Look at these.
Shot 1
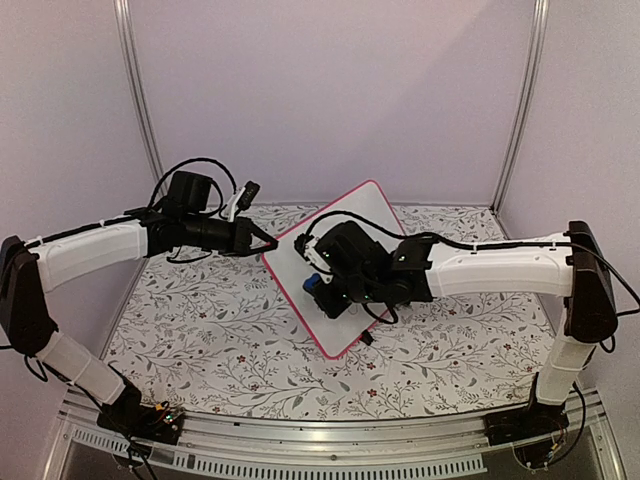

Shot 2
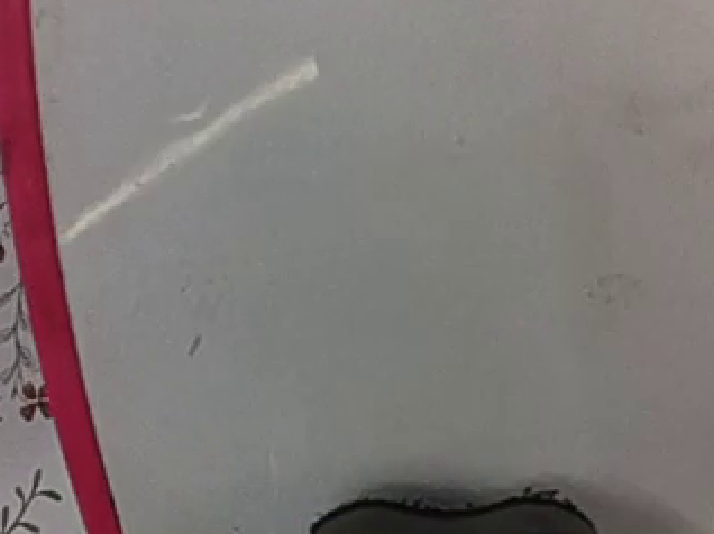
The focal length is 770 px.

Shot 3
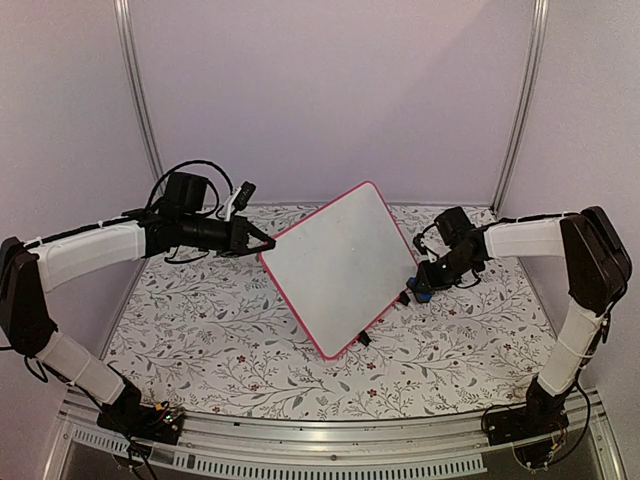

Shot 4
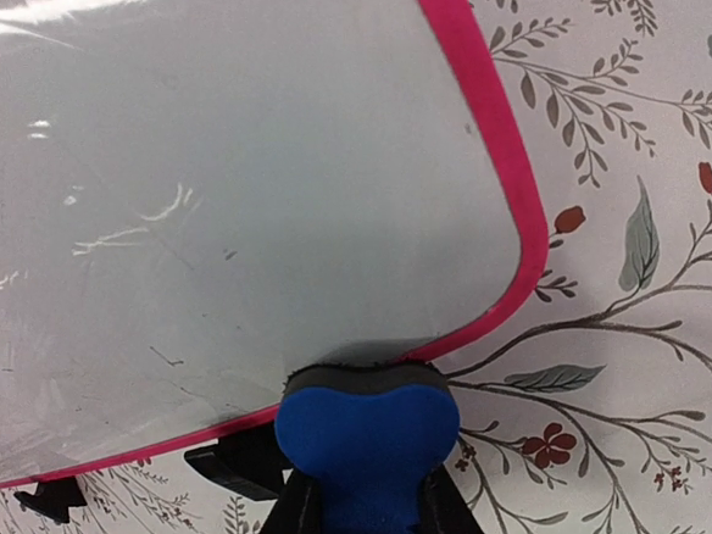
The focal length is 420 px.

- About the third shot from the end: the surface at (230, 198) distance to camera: 8.7 cm.
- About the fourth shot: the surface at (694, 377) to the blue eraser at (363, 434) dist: 10.4 cm.
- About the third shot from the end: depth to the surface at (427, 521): 8.6 cm.
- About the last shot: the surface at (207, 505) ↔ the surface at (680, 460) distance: 17.6 cm.
